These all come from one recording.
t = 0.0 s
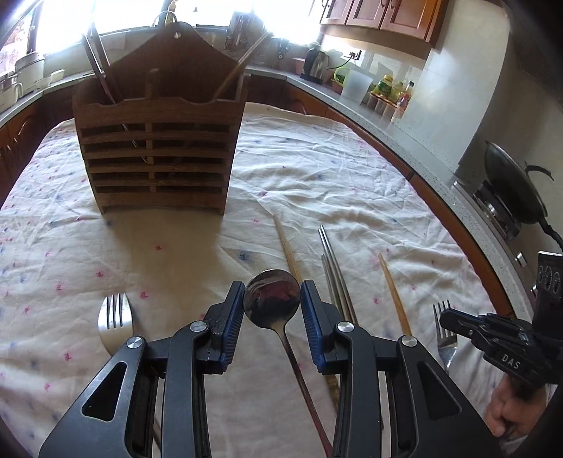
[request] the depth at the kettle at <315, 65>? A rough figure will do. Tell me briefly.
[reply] 101 centimetres from the camera.
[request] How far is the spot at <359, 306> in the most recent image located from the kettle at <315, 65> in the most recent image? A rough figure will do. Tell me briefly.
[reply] That's roughly 137 centimetres.
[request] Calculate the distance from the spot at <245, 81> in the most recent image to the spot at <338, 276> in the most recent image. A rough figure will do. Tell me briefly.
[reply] Just about 19 centimetres.
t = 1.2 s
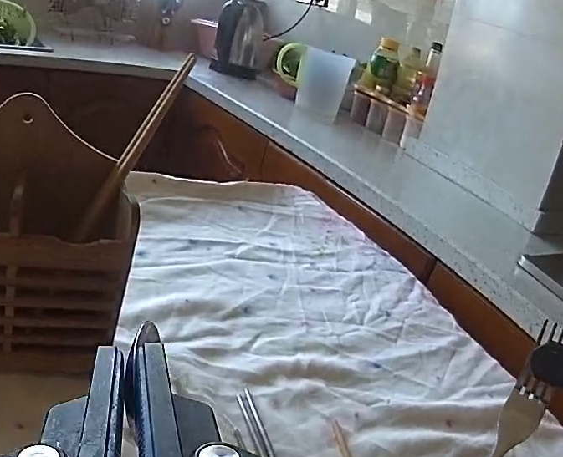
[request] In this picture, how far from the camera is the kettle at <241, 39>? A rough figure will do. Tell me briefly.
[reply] Close to 146 centimetres.
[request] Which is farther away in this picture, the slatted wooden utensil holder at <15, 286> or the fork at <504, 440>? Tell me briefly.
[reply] The more distant is the slatted wooden utensil holder.
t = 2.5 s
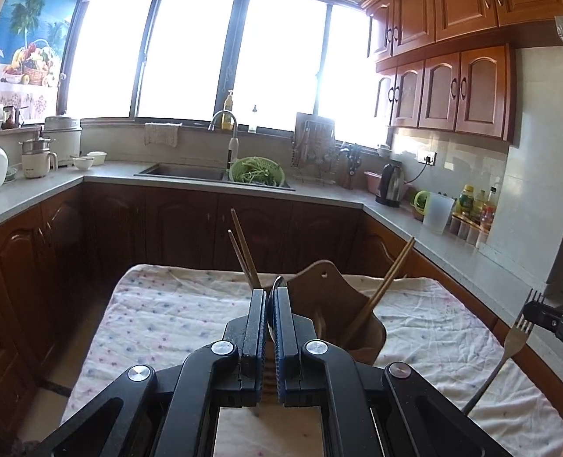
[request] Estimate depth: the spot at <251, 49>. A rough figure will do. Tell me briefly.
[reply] Its depth is about 163 centimetres.
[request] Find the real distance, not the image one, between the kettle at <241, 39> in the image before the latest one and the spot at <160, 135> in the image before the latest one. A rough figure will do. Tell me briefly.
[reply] About 38 centimetres apart.
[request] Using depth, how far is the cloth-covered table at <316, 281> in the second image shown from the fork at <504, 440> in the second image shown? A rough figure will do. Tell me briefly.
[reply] It's about 36 centimetres.
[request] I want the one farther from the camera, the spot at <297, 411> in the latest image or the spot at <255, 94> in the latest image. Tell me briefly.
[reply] My answer is the spot at <255, 94> in the latest image.
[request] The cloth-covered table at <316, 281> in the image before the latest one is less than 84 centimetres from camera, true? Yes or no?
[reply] Yes
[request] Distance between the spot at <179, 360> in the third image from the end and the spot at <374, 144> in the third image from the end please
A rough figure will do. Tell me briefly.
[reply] Somewhere around 70 centimetres.
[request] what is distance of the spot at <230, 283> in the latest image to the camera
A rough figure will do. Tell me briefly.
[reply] I'd say 54 centimetres.
